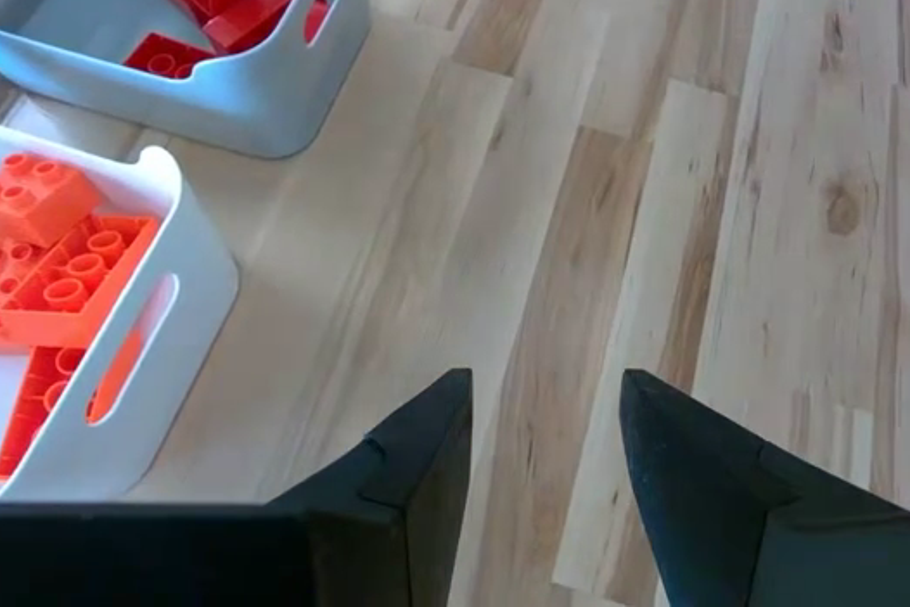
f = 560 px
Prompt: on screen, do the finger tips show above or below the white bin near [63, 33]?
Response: Below.

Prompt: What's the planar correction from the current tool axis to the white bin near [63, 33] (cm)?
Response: 25 to the left, 9 up

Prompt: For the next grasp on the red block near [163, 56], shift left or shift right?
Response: left

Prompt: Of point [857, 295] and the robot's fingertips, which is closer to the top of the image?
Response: Point [857, 295].

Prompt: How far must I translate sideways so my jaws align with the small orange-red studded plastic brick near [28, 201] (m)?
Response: 0.20 to the left

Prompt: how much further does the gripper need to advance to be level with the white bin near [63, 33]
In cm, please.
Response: 24

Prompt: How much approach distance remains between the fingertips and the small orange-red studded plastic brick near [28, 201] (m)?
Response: 0.13

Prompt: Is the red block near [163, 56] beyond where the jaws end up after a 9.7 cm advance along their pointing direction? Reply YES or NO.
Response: YES.

